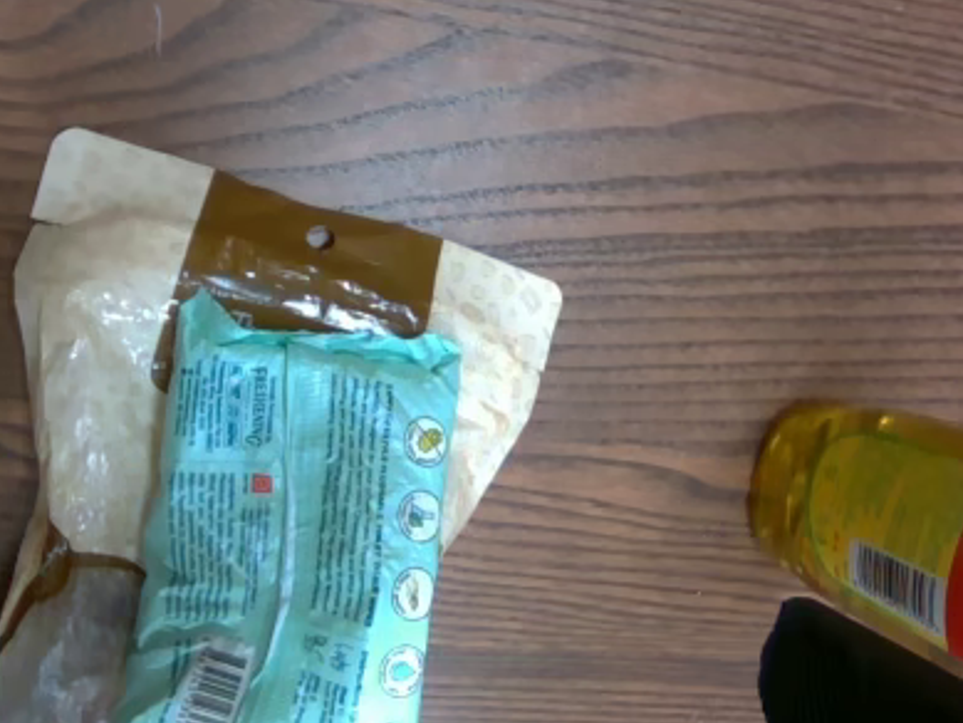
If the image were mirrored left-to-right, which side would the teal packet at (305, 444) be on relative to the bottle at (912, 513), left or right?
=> right
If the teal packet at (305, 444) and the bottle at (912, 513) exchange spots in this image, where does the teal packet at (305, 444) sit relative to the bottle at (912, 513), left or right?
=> right
